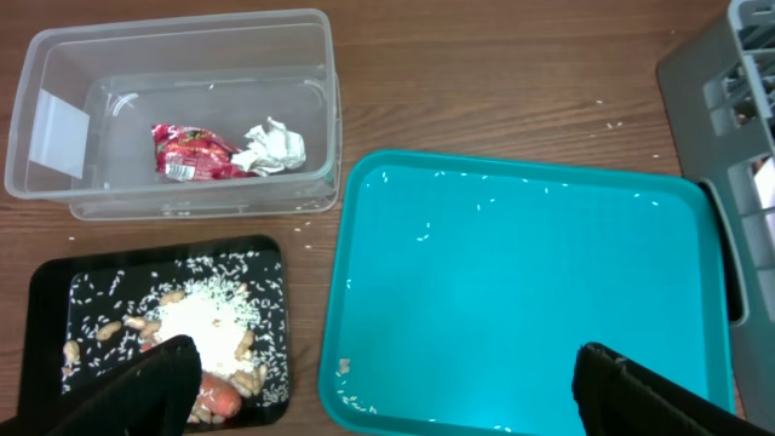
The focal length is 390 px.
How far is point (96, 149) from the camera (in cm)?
47.3
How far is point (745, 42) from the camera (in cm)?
45.4
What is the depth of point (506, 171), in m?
0.46
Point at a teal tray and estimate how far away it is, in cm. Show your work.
Position in the image: (512, 260)
Endpoints: (331, 290), (724, 303)
Size in pixels = √((724 - 331)² + (303 - 290)²) = 393 px
Actual size ≈ 41.1 cm
Distance = focal length × actual size / size in pixels = 390 × 41.1 / 393 = 40.8 cm
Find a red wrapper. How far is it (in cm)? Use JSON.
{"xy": [195, 153], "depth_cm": 45.6}
